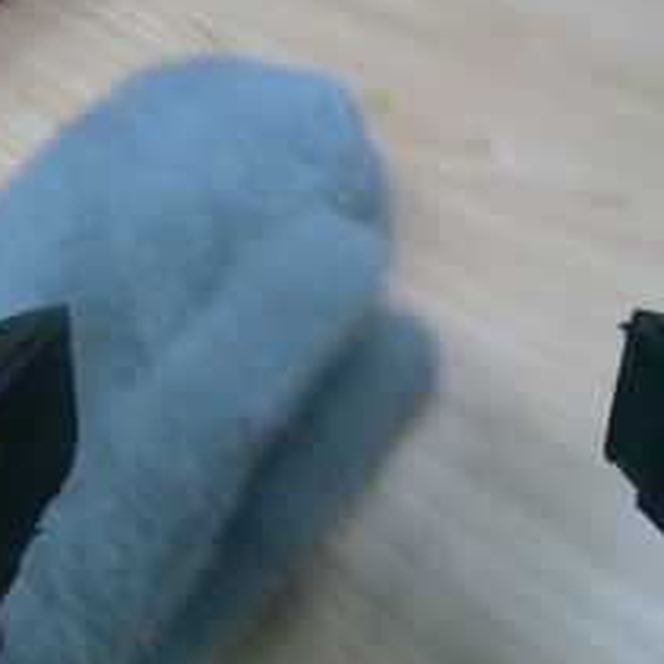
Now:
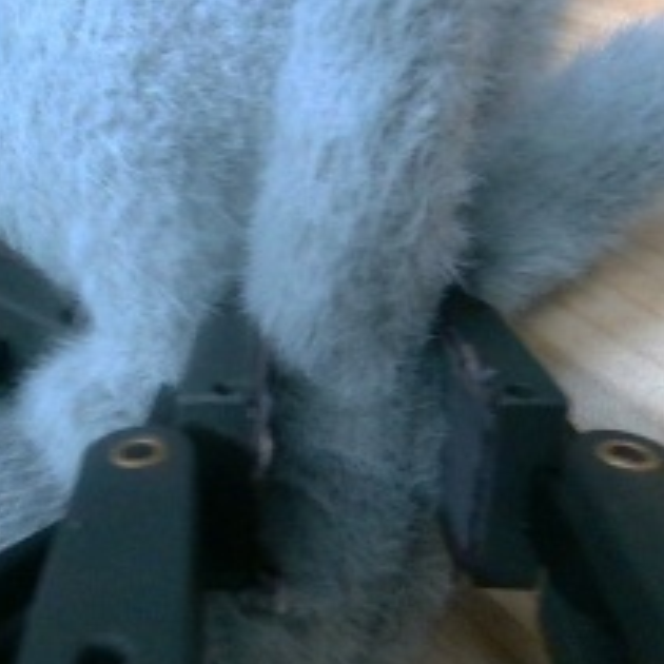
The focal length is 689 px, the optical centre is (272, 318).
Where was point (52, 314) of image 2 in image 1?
moved
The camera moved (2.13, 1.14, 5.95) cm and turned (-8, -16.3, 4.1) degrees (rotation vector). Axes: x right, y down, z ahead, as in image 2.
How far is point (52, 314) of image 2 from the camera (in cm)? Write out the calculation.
Same point in image 1: it moved, so can't triangulate
Depth ≈ 10.4 cm
